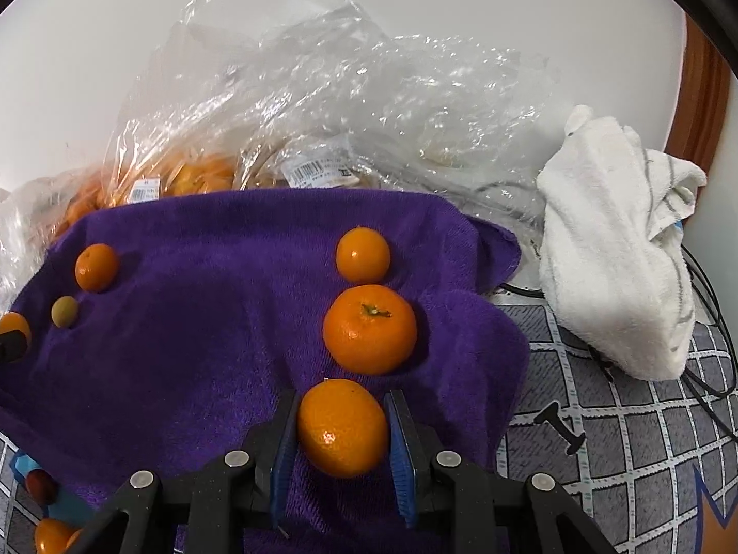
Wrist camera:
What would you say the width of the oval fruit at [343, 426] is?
Approximately 29 mm.

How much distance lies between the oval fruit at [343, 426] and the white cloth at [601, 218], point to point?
Around 174 mm.

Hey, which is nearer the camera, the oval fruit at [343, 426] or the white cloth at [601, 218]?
The oval fruit is nearer the lens.

